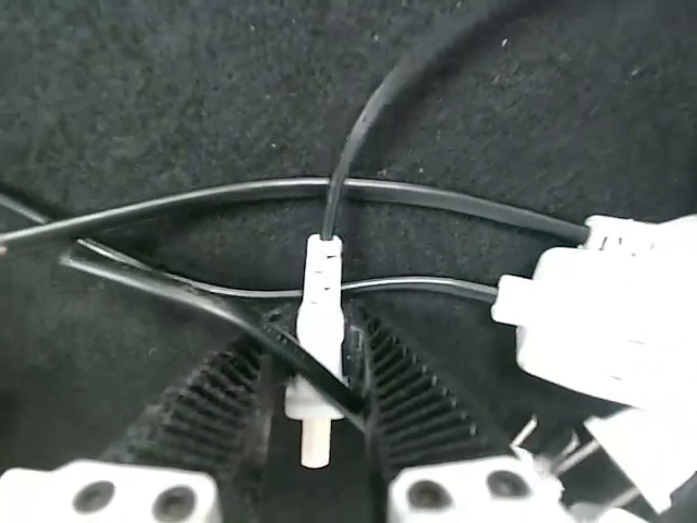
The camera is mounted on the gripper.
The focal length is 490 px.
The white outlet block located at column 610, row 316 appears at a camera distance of 11 centimetres.
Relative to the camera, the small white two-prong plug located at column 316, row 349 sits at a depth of 11 centimetres.
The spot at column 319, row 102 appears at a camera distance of 11 centimetres.
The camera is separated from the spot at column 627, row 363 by 11 centimetres.
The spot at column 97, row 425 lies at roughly 13 centimetres from the camera.
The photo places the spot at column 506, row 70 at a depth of 11 centimetres.
